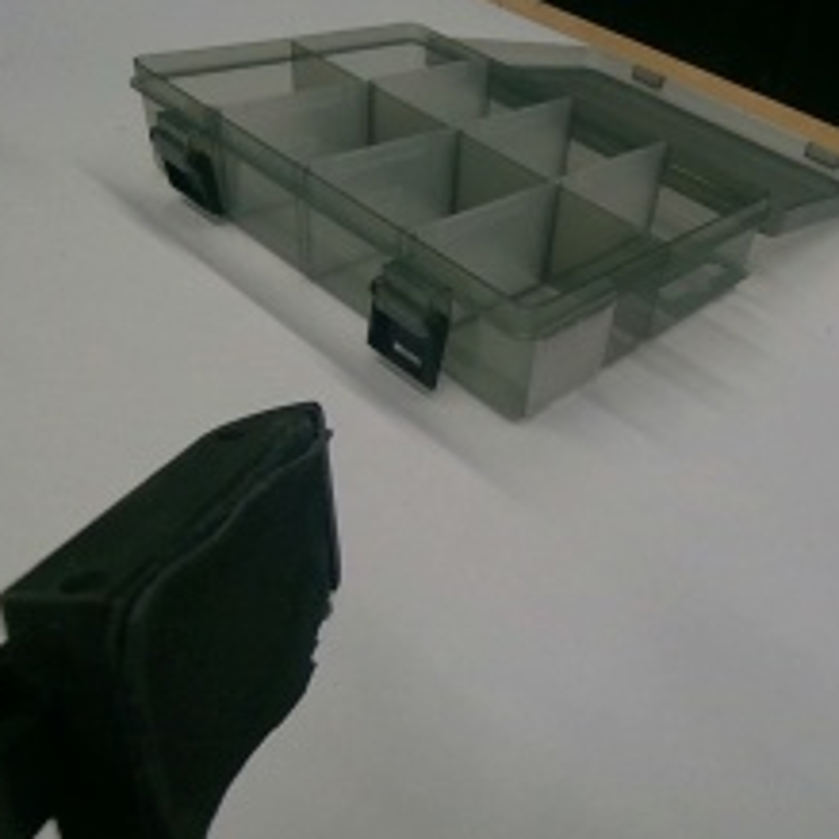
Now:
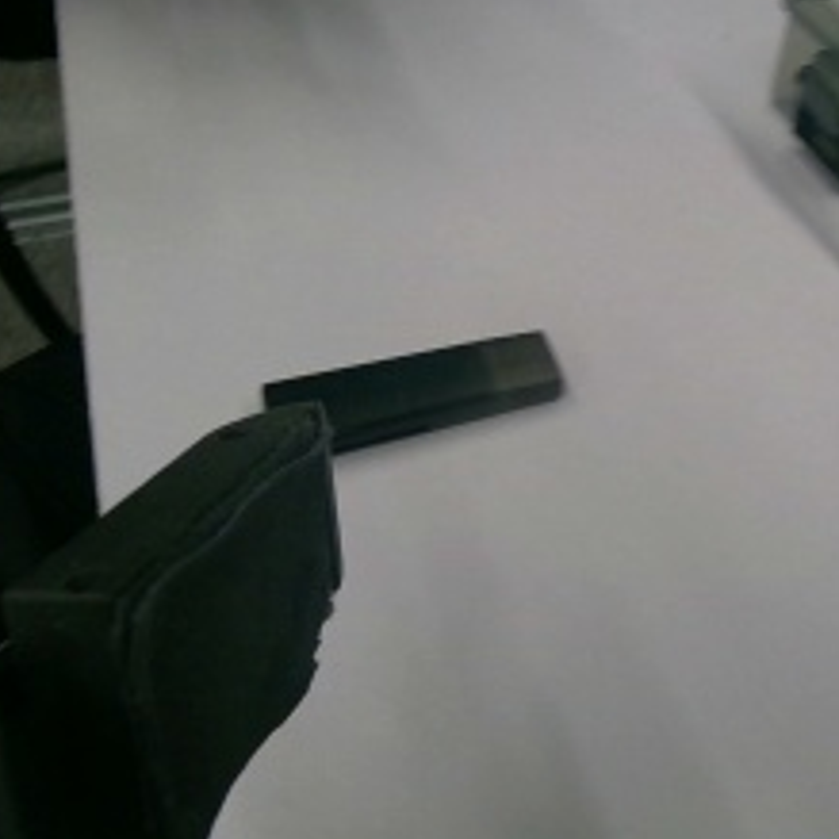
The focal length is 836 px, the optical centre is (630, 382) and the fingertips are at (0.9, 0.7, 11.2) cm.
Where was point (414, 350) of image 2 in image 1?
out of view
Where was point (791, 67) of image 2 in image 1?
[149, 132]
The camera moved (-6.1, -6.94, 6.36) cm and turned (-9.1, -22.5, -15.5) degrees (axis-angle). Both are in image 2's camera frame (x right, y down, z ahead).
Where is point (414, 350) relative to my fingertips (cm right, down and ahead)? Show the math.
Match in image 1: out of view, so can't triangulate
Depth by eye ≈ 19.3 cm
Right of the camera = (x - centre x) · depth / focal length = (414 - 630) · 19.3 / 836 = -5.0 cm
Down from the camera = (y - centre y) · depth / focal length = (350 - 382) · 19.3 / 836 = -0.7 cm
Offset = (right, down, depth) - fingertips = (-5.0, -0.7, 19.3) - (0.9, 0.7, 11.2) = (-5.9, -1.4, 8.1) cm
Between the fingers? no
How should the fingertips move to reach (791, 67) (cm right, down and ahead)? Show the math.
Match in image 1: (149, 132)
Lens distortion: small
Without the rotation = (149, 132) rotated by (9.1, 22.5, 15.5) degrees = (594, -55)
Disparity in x = 594 - 791 = -197 px
Pixels from centre = 594 - 630 = -36 px
Depth = (focal length · move right - pixels from centre · move ahead) / disparity = (836 · (-6.1) - (-36) · 6.36) / (-197) = (-5099.6 - (-228.96)) / (-197) = -4870.64 / (-197) = 24.7 cm
Right of the camera = (x - centre x) · depth / focal length = (791 - 630) · 24.7 / 836 = 4.8 cm
Down from the camera = (y - centre y) · depth / focal length = (67 - 382) · 24.7 / 836 = -9.3 cm
Offset = (right, down, depth) - fingertips = (4.8, -9.3, 24.7) - (0.9, 0.7, 11.2) = (3.9, -10.0, 13.5) cm
Between the fingers? no
